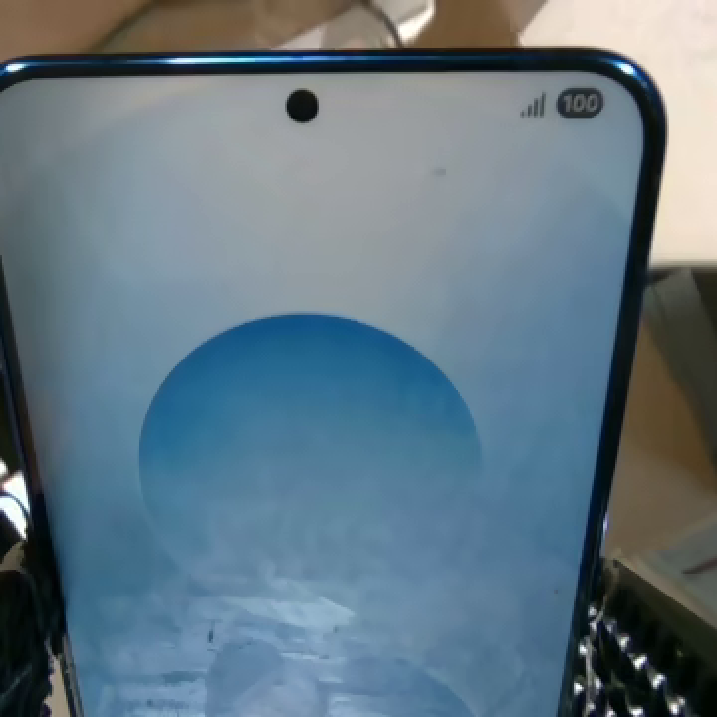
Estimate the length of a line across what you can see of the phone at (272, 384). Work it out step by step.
Physical span ~ 7.7 cm
Opposite edges: (10, 387), (626, 382)
Span in the image = sqrt((626 - 10)**2 + (387 - 382)**2) = 616 px
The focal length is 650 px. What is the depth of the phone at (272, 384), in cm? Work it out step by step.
Depth = focal length * physical span / span in the image = 650 * 7.7 / 616 = 8.1 cm
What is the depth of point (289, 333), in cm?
7.9
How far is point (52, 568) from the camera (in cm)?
9.2
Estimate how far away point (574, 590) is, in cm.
9.1
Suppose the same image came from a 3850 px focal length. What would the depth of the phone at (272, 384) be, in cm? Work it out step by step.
Depth = focal length * physical span / span in the image = 3850 * 7.7 / 616 = 48.1 cm
